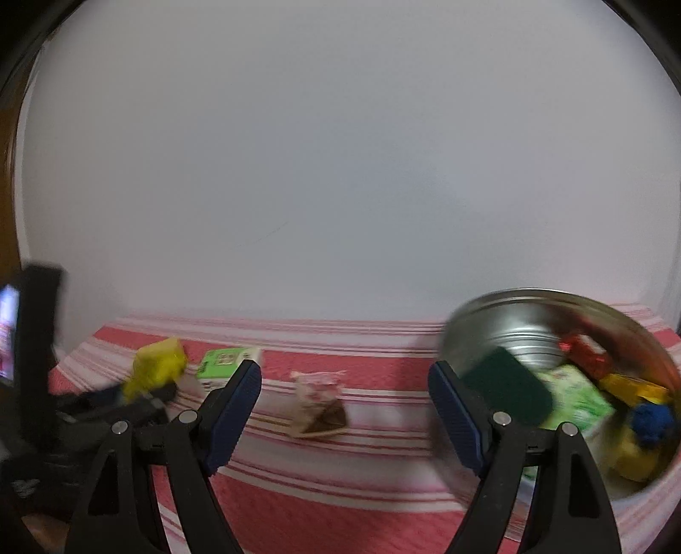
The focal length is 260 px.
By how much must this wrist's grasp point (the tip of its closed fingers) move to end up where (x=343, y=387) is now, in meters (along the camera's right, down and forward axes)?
(0.002, 0.058, 0.108)

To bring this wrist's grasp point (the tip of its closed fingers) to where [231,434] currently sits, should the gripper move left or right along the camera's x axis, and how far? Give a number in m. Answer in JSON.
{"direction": "left", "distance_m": 0.039}

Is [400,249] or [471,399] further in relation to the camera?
[400,249]

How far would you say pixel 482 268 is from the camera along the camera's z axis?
1.027 ft

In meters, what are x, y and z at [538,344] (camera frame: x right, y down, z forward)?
(0.223, 0.064, 0.229)

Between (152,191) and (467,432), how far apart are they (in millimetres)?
512

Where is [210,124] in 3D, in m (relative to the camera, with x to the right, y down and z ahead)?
(-0.188, -0.236, 0.292)

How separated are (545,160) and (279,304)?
43.7cm

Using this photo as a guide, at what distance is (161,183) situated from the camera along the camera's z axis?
0.34 metres

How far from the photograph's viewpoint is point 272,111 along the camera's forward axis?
0.28m

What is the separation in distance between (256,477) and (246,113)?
0.40 m

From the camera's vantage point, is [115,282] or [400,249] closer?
[400,249]

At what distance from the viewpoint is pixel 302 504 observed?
13.1cm

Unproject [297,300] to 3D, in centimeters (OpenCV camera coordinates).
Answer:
(-6.3, 1.8, 38.3)

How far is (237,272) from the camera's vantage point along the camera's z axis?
38.2 centimetres

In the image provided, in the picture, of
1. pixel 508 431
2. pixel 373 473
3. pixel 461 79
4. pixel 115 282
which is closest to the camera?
pixel 508 431

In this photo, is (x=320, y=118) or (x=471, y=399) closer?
(x=471, y=399)

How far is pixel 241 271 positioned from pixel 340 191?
190mm

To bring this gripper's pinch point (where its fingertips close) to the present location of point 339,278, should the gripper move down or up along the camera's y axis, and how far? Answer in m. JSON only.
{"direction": "up", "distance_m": 0.050}

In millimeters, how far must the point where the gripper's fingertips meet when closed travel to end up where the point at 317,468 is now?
101

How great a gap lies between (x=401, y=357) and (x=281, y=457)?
0.525 feet

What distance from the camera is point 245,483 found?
144 millimetres

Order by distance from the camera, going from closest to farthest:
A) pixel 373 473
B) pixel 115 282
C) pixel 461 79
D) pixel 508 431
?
pixel 508 431 < pixel 373 473 < pixel 461 79 < pixel 115 282

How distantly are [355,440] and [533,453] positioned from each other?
0.503 feet

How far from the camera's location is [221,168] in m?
0.32

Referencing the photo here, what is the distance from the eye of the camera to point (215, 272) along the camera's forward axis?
390 mm

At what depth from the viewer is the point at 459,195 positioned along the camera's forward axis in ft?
0.93
